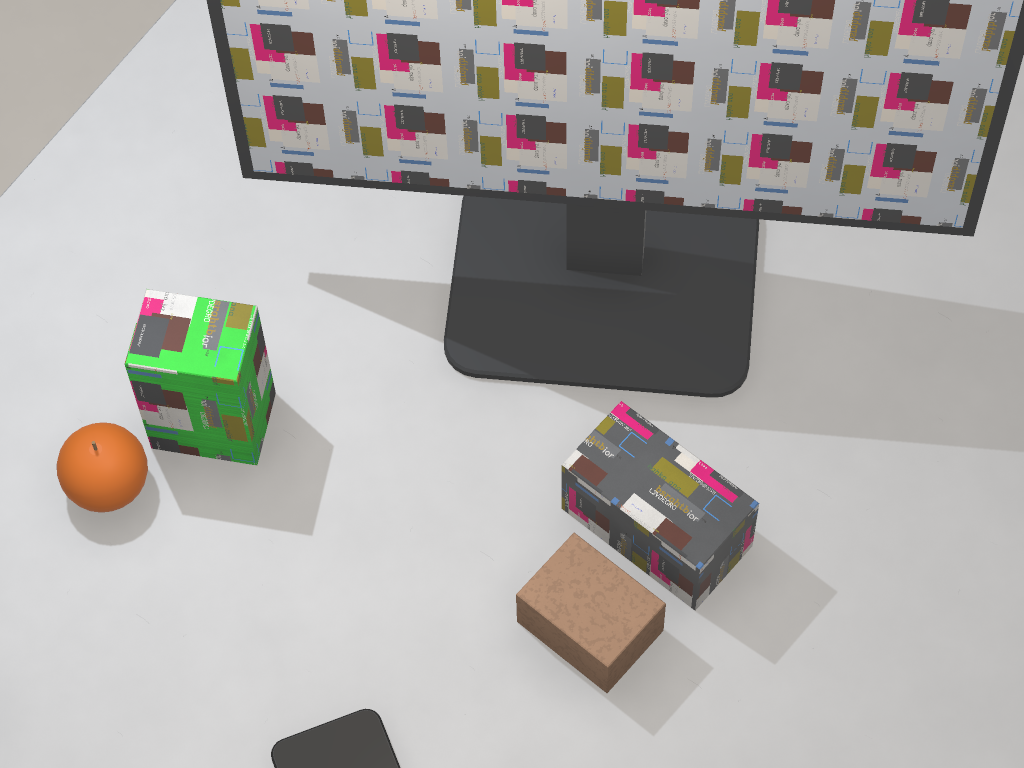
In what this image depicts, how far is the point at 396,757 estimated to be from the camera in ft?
5.628

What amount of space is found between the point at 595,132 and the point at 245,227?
33.6 centimetres

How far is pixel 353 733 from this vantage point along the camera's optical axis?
1.722 m

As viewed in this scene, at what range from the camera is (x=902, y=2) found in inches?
60.64

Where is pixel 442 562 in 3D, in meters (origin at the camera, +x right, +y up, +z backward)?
(-0.048, -0.124, -1.787)

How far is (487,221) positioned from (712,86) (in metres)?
0.309

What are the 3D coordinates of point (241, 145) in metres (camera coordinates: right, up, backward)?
(-0.184, 0.163, -1.760)

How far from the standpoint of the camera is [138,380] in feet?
5.698

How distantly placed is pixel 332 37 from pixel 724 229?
390 millimetres

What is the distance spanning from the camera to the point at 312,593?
1.778 meters

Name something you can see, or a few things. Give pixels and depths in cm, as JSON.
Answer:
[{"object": "box", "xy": [201, 376], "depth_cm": 171.3}]

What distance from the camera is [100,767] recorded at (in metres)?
1.723

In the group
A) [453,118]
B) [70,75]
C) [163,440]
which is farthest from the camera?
[70,75]

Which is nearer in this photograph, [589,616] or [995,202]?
[589,616]

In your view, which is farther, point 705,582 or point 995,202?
point 995,202

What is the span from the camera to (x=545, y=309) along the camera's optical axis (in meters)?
1.868

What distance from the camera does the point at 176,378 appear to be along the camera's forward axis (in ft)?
5.653

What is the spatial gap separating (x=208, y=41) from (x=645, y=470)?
0.524 m
